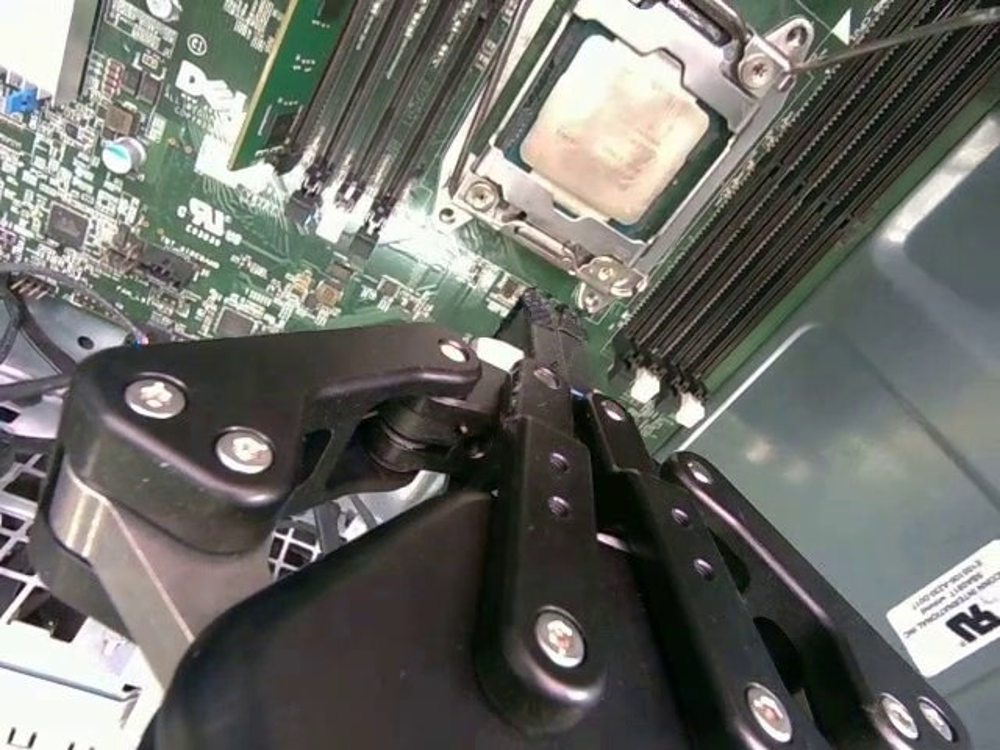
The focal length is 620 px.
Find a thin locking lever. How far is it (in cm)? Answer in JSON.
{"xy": [897, 39], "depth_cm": 16.1}
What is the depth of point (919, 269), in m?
0.181
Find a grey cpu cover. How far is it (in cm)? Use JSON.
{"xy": [510, 164], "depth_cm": 17.9}
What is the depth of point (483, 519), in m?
0.083
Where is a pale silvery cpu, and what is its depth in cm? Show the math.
Location: (622, 127)
Edge pixels: (555, 87), (679, 169)
Apparent size = √((679 - 555)² + (169 - 87)²) = 149 px
Real size ≈ 4.3 cm
Depth = focal length × real size / apparent size = 620 × 4.3 / 149 = 17.9 cm
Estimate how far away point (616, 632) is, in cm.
7.6
